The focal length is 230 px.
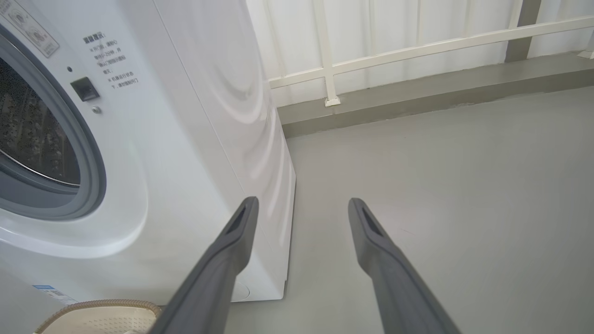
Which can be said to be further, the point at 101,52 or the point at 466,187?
the point at 466,187

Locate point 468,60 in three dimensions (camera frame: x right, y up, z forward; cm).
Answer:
(71.8, 43.9, 93.0)

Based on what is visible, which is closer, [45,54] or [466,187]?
[45,54]

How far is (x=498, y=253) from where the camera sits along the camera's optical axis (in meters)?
0.409

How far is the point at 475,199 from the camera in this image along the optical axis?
51.5 cm

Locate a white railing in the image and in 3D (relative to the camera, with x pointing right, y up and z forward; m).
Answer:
[419,48], at (0.460, 0.434, 0.842)

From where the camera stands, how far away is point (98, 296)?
1.508ft

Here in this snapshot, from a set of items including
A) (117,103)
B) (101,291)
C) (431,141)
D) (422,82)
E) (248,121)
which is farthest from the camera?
(422,82)

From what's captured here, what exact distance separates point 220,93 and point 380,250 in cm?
28.2

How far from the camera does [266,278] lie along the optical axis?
375 millimetres

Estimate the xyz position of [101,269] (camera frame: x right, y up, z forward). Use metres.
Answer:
(-0.339, -0.183, 0.391)

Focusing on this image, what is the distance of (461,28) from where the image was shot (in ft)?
2.709

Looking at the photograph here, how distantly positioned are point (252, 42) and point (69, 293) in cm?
65.5

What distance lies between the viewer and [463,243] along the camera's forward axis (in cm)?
44.1

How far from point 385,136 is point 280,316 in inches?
25.59

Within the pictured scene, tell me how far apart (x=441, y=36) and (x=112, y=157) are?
3.502 ft

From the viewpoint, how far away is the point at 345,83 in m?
1.018

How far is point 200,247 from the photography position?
331 millimetres
